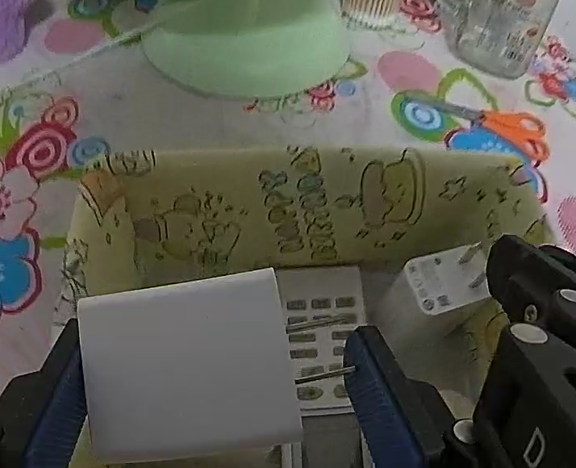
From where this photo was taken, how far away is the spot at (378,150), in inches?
8.1 inches
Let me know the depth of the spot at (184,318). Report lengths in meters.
0.103 meters
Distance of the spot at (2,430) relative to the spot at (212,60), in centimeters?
32.8 centimeters
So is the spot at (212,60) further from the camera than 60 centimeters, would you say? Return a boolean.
false
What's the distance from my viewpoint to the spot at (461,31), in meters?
0.396 meters
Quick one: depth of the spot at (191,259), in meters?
0.244 meters
